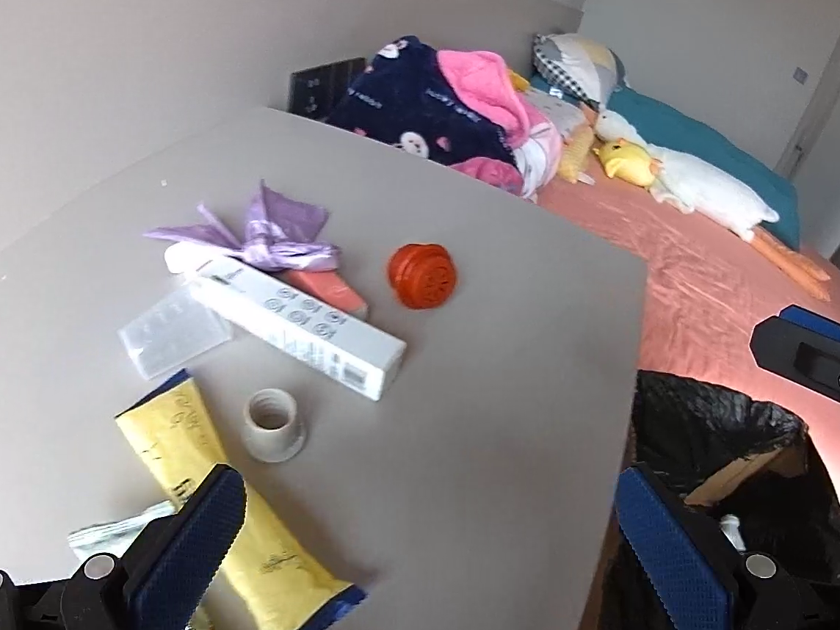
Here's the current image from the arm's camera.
[request] If the rule is 'grab the yellow pouch unless it is closer to the camera than the orange cap near (x=422, y=275)', should the yellow pouch be grabbed?
[reply] No.
[request] Does a tool sliding straight from the yellow pouch to the orange cap near (x=422, y=275) move toward the image's left edge?
[reply] No.
[request] To slide the yellow pouch toward the centre of the photo, which side of it should I push, left or right?
[reply] Left.
[request] Would the black-lined trash bin near (x=786, y=522) get closer to the centre if the camera's view shifted right?
[reply] Yes.
[request] Ranking the objects by how close they appear to the image's bottom edge, closest first, does the orange cap near (x=422, y=275) rank above the yellow pouch?
[reply] No.
